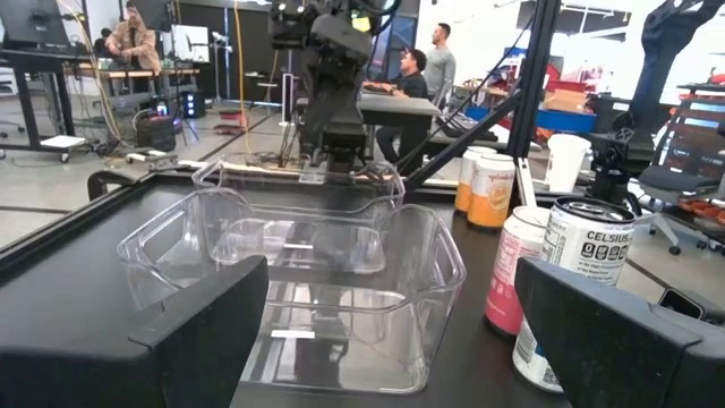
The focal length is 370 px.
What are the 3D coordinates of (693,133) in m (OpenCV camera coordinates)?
(2.538, -0.572, 2.809)

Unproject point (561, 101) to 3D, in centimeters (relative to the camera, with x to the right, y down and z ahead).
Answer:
(178.6, -96.5, 332.9)

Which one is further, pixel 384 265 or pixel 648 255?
pixel 648 255

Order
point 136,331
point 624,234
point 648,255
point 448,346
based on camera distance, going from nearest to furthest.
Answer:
point 136,331, point 624,234, point 448,346, point 648,255

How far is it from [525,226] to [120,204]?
625 millimetres

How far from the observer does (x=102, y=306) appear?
0.362 m

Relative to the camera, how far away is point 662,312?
70 millimetres

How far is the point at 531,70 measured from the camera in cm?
67.7

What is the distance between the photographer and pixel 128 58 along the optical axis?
124.77 inches

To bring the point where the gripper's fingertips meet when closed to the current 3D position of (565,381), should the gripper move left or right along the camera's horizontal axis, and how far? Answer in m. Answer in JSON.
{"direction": "right", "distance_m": 0.037}

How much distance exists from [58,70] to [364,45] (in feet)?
12.312

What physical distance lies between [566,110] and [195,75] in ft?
12.409

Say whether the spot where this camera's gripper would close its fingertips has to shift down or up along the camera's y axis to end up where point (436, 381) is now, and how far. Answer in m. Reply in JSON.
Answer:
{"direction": "down", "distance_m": 0.130}

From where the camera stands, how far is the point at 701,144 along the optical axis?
275.9cm

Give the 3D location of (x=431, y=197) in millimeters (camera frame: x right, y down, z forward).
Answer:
(143, -21, 806)

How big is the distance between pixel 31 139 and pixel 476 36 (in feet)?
13.751

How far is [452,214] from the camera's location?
71.3cm

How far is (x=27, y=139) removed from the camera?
3334mm

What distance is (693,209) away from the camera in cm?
325.4

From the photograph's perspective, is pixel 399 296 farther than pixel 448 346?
Yes

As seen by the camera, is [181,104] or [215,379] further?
[181,104]

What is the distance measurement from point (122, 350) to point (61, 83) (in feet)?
13.512

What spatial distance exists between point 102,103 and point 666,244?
4856mm

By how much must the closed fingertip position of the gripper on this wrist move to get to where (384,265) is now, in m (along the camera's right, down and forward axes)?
(0.015, 0.059, 0.378)

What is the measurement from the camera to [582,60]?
12.740 feet

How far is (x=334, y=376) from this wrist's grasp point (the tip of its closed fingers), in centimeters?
23.5

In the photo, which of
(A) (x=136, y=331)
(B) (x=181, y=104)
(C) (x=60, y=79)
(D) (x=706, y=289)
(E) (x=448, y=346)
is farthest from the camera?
(B) (x=181, y=104)
